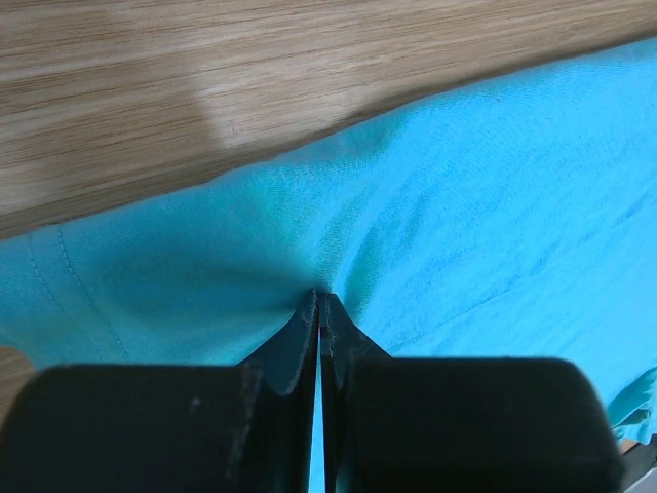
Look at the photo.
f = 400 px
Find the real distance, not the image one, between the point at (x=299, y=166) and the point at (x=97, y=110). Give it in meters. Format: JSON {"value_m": 0.055}
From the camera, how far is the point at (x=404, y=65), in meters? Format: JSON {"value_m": 0.129}
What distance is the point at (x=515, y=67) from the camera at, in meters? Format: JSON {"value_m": 0.149}
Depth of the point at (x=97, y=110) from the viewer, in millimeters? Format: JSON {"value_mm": 97}
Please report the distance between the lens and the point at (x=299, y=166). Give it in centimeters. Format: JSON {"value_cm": 12.4}
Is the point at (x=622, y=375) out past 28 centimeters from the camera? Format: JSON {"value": true}
